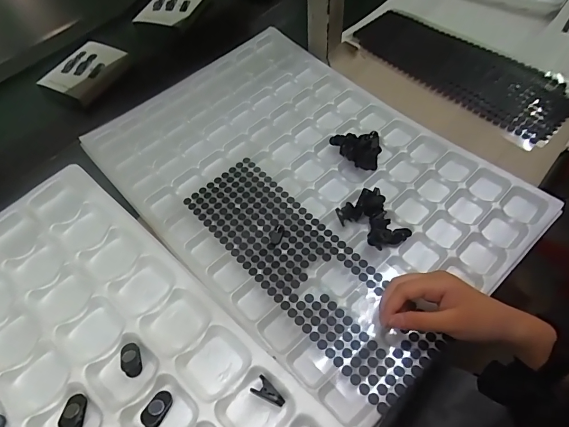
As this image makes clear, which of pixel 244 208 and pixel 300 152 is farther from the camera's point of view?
pixel 300 152

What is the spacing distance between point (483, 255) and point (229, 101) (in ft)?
1.354

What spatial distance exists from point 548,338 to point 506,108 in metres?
0.343

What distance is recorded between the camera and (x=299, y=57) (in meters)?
0.612

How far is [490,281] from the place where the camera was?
1.287 ft

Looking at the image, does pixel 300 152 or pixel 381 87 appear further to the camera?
pixel 381 87

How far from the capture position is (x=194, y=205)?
47.1cm

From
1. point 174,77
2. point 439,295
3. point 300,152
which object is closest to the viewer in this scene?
point 439,295

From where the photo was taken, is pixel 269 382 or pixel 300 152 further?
pixel 300 152

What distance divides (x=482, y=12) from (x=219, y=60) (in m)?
0.449

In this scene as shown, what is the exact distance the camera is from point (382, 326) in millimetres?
353

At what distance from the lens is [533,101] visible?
1.827 feet

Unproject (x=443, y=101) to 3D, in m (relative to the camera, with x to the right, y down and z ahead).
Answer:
(0.241, -0.169, 0.580)

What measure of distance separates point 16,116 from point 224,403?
72.4 cm

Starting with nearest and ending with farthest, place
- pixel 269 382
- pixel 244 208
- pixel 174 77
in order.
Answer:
pixel 269 382 → pixel 244 208 → pixel 174 77

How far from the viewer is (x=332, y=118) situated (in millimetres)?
549

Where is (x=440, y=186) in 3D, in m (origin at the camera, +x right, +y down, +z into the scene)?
(0.194, -0.034, 0.471)

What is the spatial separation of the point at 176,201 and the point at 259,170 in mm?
112

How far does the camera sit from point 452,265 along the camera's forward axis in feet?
1.332

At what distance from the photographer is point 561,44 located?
2.035ft

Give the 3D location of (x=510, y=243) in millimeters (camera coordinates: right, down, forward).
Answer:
(245, 33, 408)

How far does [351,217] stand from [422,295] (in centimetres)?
13.3

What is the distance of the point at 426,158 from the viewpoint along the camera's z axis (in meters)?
0.513
